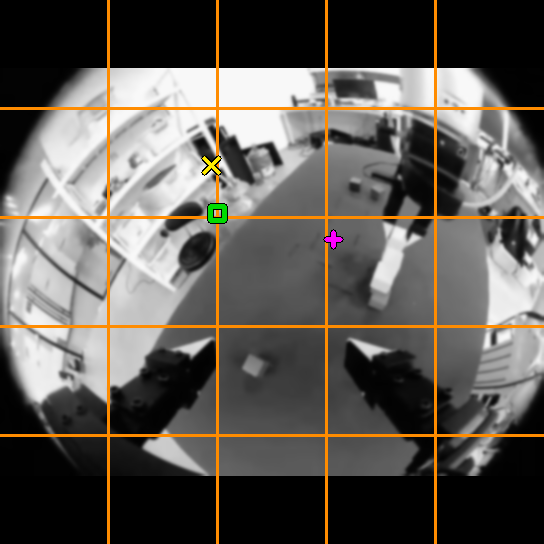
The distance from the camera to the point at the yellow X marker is 129.4 centimeters.
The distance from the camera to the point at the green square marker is 122.0 centimeters.
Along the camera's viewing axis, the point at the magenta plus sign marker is 37.3 centimeters out.
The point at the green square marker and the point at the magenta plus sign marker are 109.7 centimeters apart.
